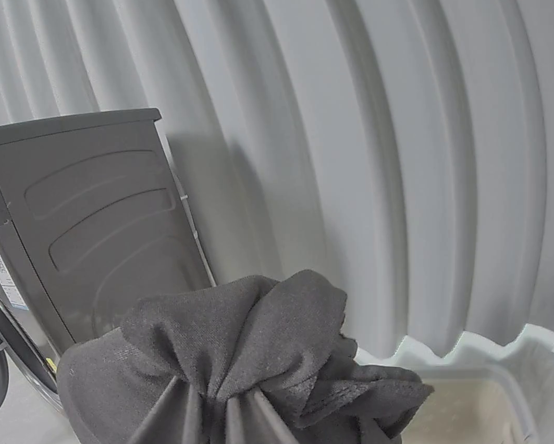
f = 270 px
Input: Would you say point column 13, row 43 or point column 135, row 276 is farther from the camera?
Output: point column 13, row 43
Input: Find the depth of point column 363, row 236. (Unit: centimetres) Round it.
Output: 68
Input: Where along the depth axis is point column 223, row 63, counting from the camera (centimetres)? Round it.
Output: 58
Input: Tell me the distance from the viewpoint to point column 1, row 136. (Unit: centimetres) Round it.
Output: 22
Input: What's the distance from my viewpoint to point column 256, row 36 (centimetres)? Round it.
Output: 59
